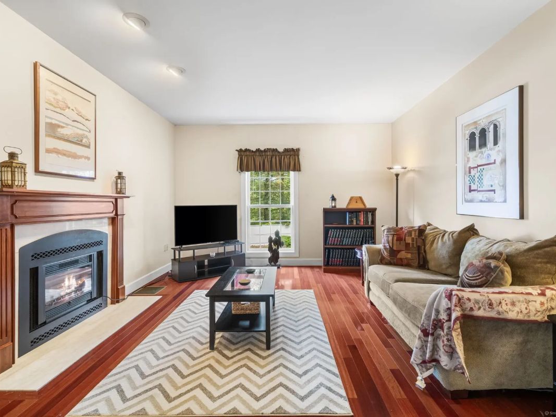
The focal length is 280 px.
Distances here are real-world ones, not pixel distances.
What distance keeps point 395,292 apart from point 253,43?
103 inches

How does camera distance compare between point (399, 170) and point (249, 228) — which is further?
point (249, 228)

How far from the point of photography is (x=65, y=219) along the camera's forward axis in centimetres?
265

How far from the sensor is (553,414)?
1.50 metres

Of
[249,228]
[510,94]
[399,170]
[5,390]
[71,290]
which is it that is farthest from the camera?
[249,228]

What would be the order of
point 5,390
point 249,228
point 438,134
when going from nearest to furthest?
1. point 5,390
2. point 438,134
3. point 249,228

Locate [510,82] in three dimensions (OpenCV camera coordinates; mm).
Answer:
(2048, -1111, 2390)

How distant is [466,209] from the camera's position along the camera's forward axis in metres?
2.98

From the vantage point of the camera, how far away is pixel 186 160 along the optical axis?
17.5 ft

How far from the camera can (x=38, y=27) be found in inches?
95.0

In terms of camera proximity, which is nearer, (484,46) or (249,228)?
(484,46)

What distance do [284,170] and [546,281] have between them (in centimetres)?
397

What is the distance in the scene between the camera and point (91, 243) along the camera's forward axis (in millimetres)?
3050

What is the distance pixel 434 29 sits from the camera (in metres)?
2.36

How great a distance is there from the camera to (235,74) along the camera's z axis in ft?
10.5

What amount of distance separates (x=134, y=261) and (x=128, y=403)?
2516mm

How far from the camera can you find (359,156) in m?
5.23

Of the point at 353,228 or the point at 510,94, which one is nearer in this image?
the point at 510,94

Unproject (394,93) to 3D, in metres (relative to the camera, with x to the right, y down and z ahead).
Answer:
(1.60, -1.58, 3.76)

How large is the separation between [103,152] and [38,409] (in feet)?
8.39

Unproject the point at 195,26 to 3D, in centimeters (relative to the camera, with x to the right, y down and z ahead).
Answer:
(-69, -153, 234)

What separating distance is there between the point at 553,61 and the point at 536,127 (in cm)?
47

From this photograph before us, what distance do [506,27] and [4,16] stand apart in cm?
402
